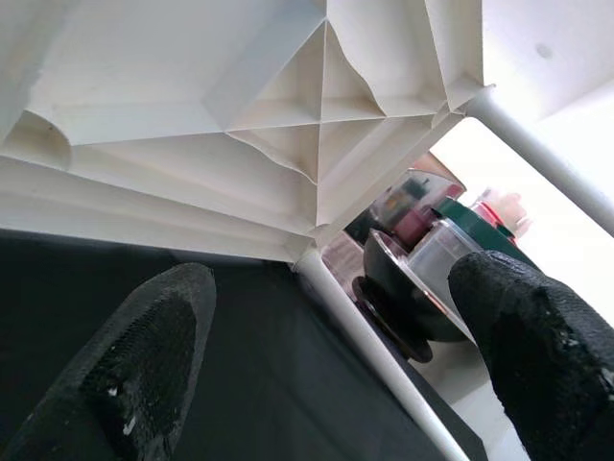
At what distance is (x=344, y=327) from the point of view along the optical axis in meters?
0.557

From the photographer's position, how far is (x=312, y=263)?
0.556 m

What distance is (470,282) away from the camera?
0.094 m

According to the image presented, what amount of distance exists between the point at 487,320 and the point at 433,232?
0.837m

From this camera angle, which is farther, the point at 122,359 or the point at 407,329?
the point at 407,329

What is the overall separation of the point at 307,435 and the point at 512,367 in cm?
33.8

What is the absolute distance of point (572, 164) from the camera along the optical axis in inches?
17.41

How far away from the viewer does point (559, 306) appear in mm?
67

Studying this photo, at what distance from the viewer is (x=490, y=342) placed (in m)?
0.085

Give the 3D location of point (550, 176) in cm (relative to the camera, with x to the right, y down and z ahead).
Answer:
(28.7, -6.1, 45.4)

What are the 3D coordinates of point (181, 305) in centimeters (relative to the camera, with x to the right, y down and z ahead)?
(-2.6, 1.6, 8.0)

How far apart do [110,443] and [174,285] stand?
30 millimetres

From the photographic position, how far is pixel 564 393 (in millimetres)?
62

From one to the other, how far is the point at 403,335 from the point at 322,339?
379 millimetres

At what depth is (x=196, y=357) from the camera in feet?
0.293

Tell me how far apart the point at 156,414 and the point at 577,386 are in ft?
0.230

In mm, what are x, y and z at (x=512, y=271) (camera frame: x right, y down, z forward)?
(44, 9, 82)

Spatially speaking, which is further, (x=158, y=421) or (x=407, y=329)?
(x=407, y=329)

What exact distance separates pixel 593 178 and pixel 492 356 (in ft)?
1.508

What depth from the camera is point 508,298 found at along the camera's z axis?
0.254 feet
